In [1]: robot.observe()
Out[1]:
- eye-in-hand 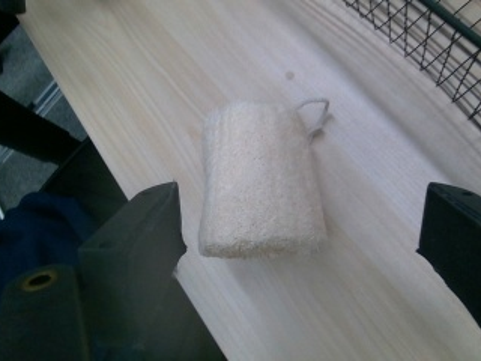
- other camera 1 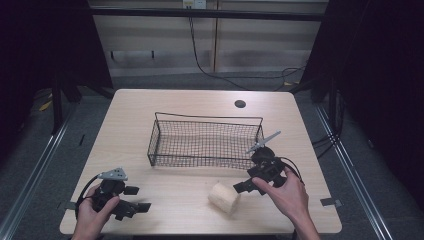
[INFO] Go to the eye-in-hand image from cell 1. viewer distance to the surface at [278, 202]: 15.0 centimeters
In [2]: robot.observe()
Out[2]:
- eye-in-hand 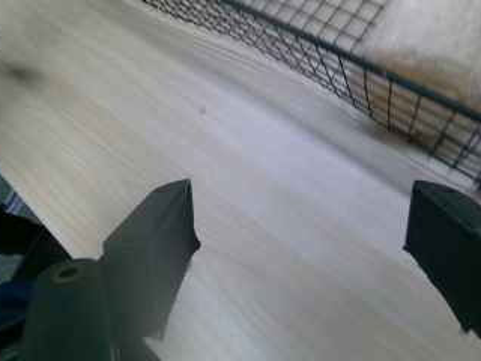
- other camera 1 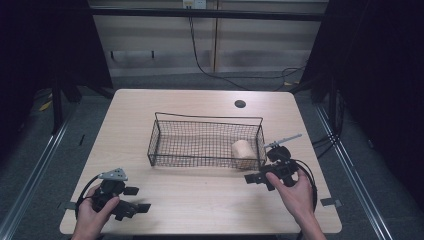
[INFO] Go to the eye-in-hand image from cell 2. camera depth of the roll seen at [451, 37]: 12.1 centimeters
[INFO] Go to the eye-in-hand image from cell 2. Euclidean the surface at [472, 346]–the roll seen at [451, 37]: 14.4 centimeters
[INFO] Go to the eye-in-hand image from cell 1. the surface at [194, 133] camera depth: 24.6 centimeters
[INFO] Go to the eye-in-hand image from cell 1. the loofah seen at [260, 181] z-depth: 15.3 centimeters
